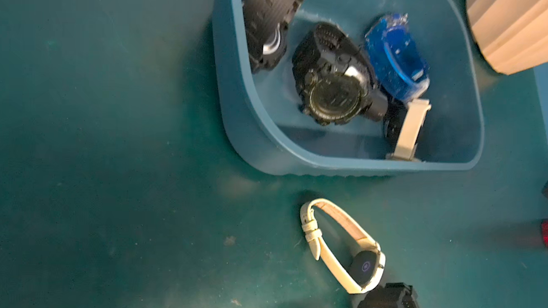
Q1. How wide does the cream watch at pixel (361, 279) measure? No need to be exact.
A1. Approximately 4 centimeters

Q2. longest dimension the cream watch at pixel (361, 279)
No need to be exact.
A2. Approximately 8 centimeters

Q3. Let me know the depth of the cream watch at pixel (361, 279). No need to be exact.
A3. Approximately 22 centimeters

